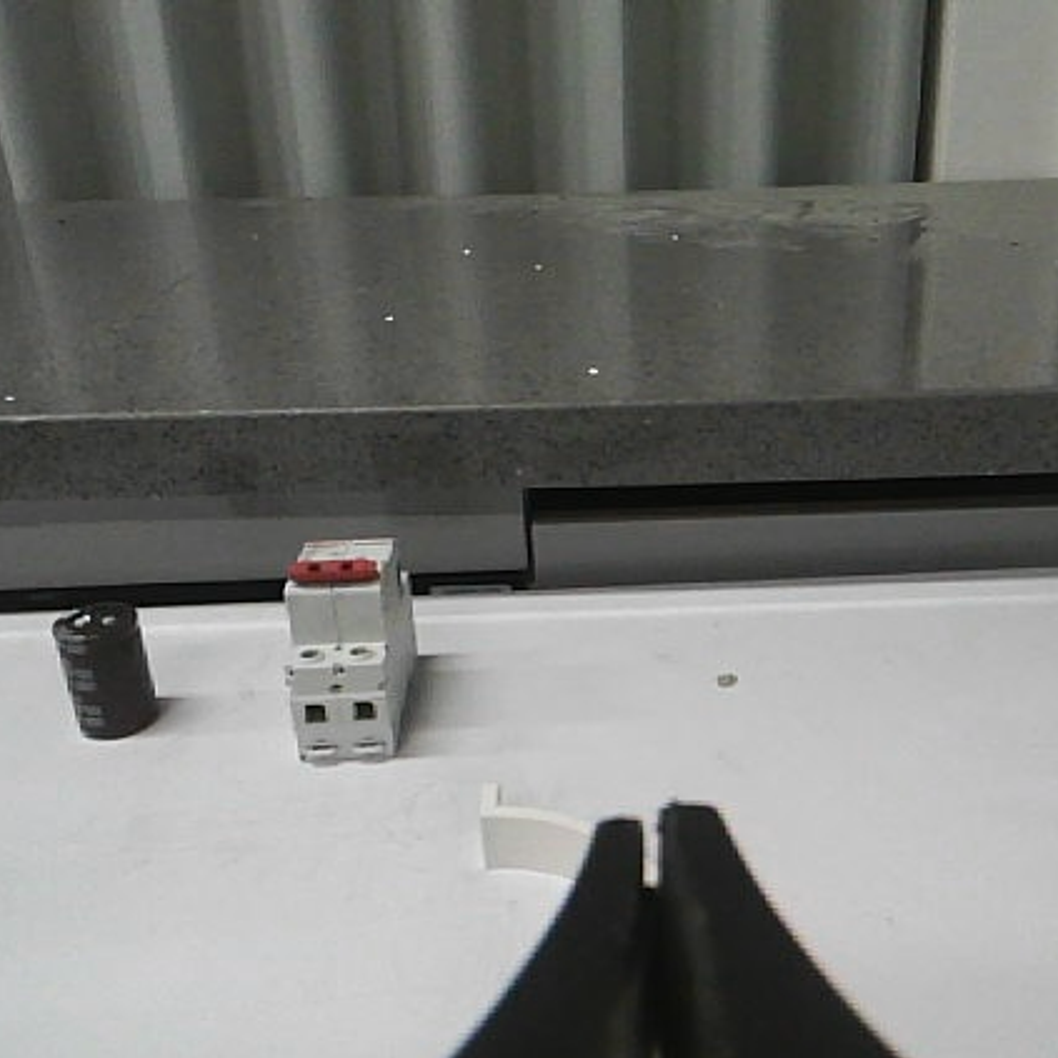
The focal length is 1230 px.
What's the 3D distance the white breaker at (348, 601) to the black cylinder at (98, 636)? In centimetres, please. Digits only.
9
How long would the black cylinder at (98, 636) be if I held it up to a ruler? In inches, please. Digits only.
2
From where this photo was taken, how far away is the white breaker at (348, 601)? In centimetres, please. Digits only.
46
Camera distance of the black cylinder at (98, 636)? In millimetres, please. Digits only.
461
